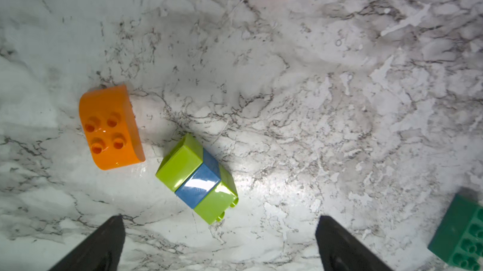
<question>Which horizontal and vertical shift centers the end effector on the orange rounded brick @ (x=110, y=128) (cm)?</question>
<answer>7.9 cm left; 1.2 cm up</answer>
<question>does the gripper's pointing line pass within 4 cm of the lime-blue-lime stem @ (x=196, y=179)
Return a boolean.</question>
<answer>true</answer>
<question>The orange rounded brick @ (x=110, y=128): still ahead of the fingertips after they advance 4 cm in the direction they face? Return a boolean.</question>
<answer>true</answer>
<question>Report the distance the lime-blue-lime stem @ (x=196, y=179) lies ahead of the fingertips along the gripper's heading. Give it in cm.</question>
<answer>4.6 cm</answer>
